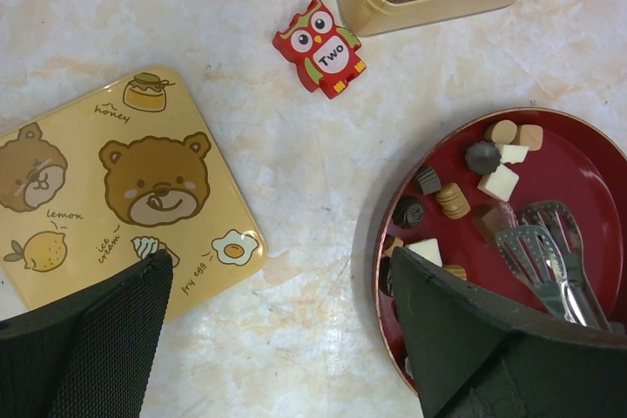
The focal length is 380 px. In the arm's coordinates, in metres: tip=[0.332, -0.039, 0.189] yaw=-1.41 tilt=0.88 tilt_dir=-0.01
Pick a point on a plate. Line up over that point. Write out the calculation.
Plate: pixel (578, 171)
Where the gripper would land: (242, 230)
Offset right in the image ≈ 0.341 m
Offset up in the image ≈ 0.057 m
Image right, in the arm's axes = (cos(yaw), sin(yaw)) = (cos(-1.41), sin(-1.41)) = (0.160, -0.987)
Image up, in the arm's axes = (-sin(yaw), cos(yaw)) = (0.987, 0.160)
Move = offset right × image right + offset up × image up = 0.341 × (0.160, -0.987) + 0.057 × (0.987, 0.160) = (0.111, -0.327) m
Target = tip + move = (0.332, -0.039) + (0.111, -0.327) = (0.443, -0.366) m
Length of the move = √(0.111² + (-0.327)²) = 0.345 m
Lined up to begin with (within 0.02 m)? 0.345 ≥ 0.02, so no
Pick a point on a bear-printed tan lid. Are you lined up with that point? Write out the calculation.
Bear-printed tan lid: pixel (102, 186)
Where the gripper would land: (242, 230)
Offset right in the image ≈ -0.106 m
Offset up in the image ≈ 0.034 m
Image right, in the arm's axes = (cos(yaw), sin(yaw)) = (cos(-1.41), sin(-1.41)) = (0.160, -0.987)
Image up, in the arm's axes = (-sin(yaw), cos(yaw)) = (0.987, 0.160)
Move = offset right × image right + offset up × image up = -0.106 × (0.160, -0.987) + 0.034 × (0.987, 0.160) = (0.017, 0.110) m
Target = tip + move = (0.332, -0.039) + (0.017, 0.110) = (0.349, 0.071) m
Length of the move = √(0.017² + 0.110²) = 0.111 m
Lined up (within 0.02 m)? 0.111 ≥ 0.02, so no
